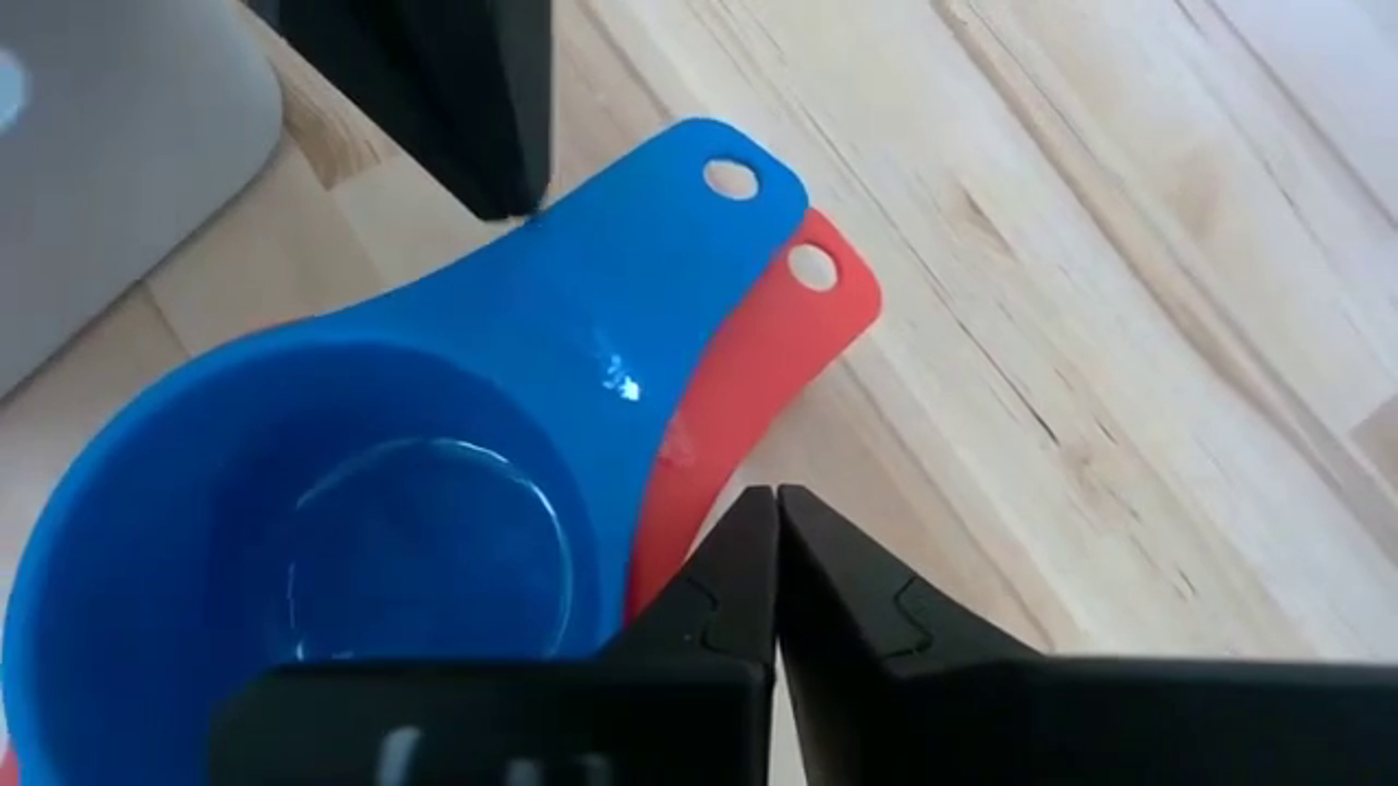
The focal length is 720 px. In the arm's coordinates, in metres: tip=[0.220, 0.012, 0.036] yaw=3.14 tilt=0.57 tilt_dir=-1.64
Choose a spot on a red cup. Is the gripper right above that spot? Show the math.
Red cup: pixel (752, 383)
Going straight down, the gripper lands at: (746, 528)
Gap right in the image ≈ -0.004 m
Gap up in the image ≈ 0.021 m
Image right, in the arm's axes = (cos(yaw), sin(yaw)) = (cos(3.14), sin(3.14)) = (-1.000, 0.002)
Image up, in the arm's axes = (-sin(yaw), cos(yaw)) = (-0.002, -1.000)
Move = gap right × image right + gap up × image up = -0.004 × (-1.000, 0.002) + 0.021 × (-0.002, -1.000) = (0.004, -0.021) m
New position = tip + move = (0.220, 0.012) + (0.004, -0.021) = (0.224, -0.009) m
Distance to move = √(0.004² + (-0.021)²) = 0.021 m
Lined up (within 0.02 m)? 0.021 ≥ 0.02, so no
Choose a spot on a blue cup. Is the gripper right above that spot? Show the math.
Blue cup: pixel (328, 536)
Going straight down, the gripper lands at: (746, 528)
Gap right in the image ≈ -0.080 m
Gap up in the image ≈ -0.002 m
Image right, in the arm's axes = (cos(yaw), sin(yaw)) = (cos(3.14), sin(3.14)) = (-1.000, 0.002)
Image up, in the arm's axes = (-sin(yaw), cos(yaw)) = (-0.002, -1.000)
Move = gap right × image right + gap up × image up = -0.080 × (-1.000, 0.002) + (-0.002) × (-0.002, -1.000) = (0.080, 0.002) m
New position = tip + move = (0.220, 0.012) + (0.080, 0.002) = (0.300, 0.014) m
Distance to move = √(0.080² + 0.002²) = 0.080 m
Lined up (within 0.02 m)? 0.080 ≥ 0.02, so no
